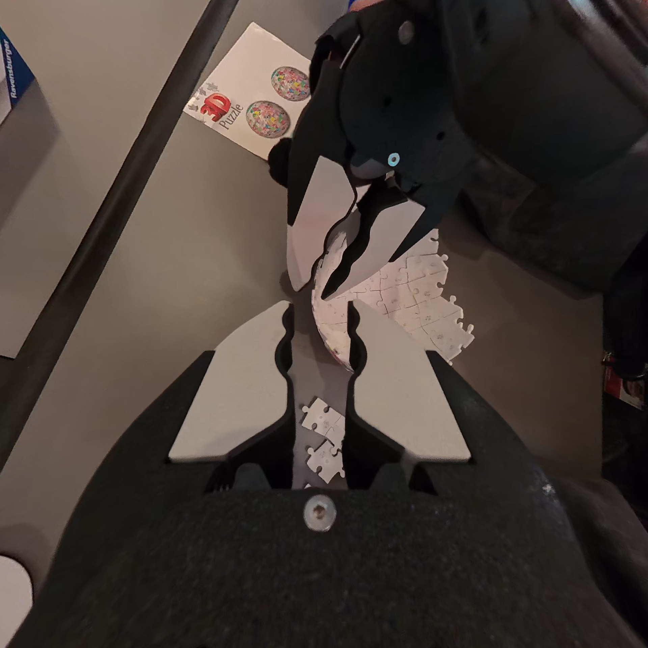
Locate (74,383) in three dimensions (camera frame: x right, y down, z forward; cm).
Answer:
(-18.8, 4.5, 20.4)

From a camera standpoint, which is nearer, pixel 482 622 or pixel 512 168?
pixel 482 622

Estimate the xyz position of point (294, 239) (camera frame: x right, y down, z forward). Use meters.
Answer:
(-0.018, -0.051, 0.164)

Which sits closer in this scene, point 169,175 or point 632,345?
point 169,175

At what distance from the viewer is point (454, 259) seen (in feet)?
1.070

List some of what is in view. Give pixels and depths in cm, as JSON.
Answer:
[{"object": "grey bench", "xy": [175, 263], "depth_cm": 23.9}]

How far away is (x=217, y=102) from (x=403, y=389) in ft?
1.111

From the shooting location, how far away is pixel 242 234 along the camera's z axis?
26.0cm

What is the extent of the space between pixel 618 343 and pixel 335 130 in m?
0.486

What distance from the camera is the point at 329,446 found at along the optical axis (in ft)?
0.807

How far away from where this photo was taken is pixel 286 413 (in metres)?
0.072

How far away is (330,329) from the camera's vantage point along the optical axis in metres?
0.247

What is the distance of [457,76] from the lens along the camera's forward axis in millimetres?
63

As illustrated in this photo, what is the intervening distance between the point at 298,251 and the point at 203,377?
0.108 m

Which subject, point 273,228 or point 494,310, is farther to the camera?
point 494,310

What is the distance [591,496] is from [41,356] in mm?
456

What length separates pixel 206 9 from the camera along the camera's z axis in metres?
0.290

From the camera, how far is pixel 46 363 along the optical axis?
7.94 inches
